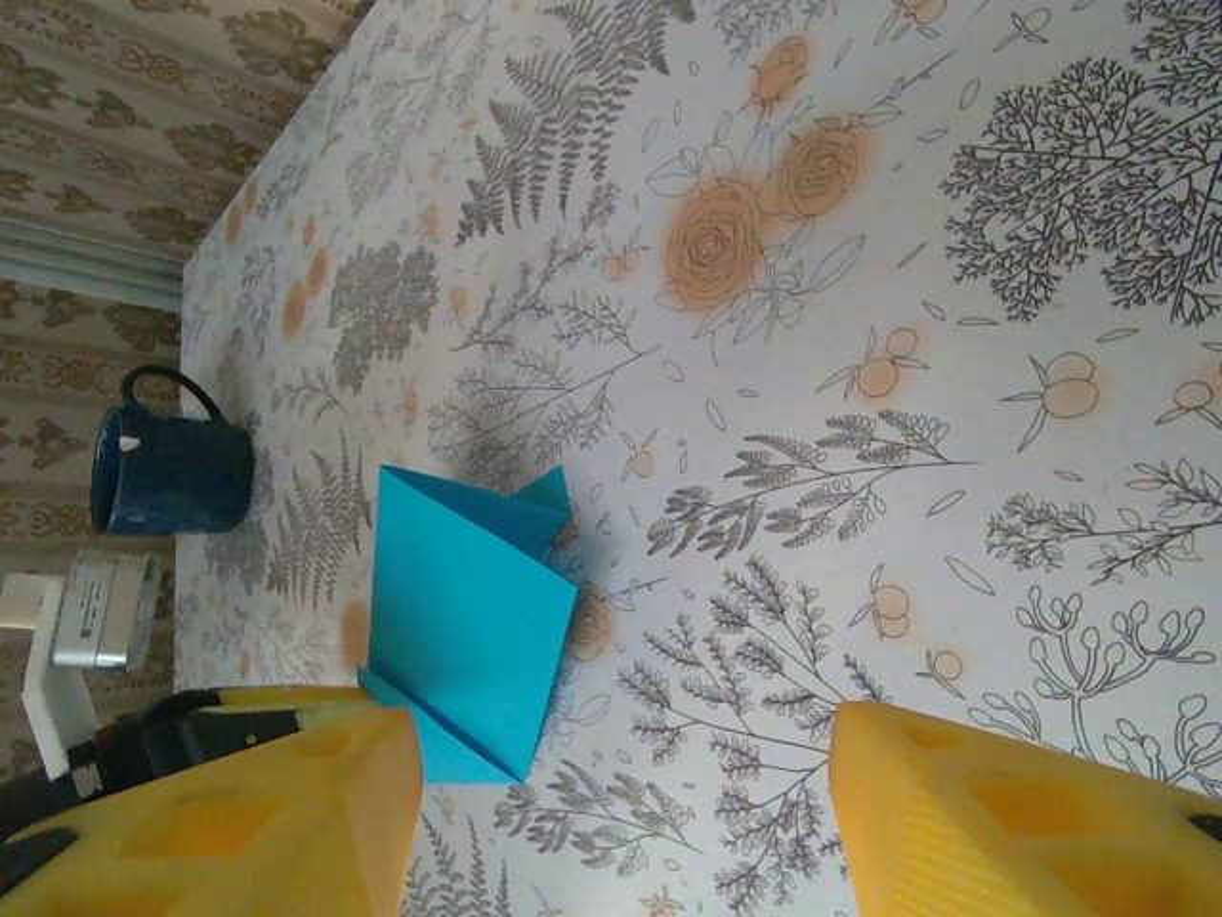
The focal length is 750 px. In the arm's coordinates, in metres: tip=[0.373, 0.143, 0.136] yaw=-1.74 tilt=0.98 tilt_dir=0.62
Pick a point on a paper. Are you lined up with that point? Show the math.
Paper: at (468, 616)
Going straight down, the gripper lands at: (995, 667)
Error right in the picture: about -0.181 m
Error up in the picture: about 0.013 m
Picture right, in the arm's axes = (cos(yaw), sin(yaw)) = (cos(-1.74), sin(-1.74)) = (-0.168, -0.986)
Picture up, in the arm's axes = (-sin(yaw), cos(yaw)) = (0.986, -0.168)
Move = error right * picture right + error up * picture up = -0.181 * (-0.168, -0.986) + 0.013 * (0.986, -0.168) = (0.043, 0.176) m
Goal = tip + move = (0.373, 0.143) + (0.043, 0.176) = (0.416, 0.319) m
Length of the move = sqrt(0.043^2 + 0.176^2) = 0.181 m
Lined up (within 0.02 m)? 0.181 >= 0.02, so no
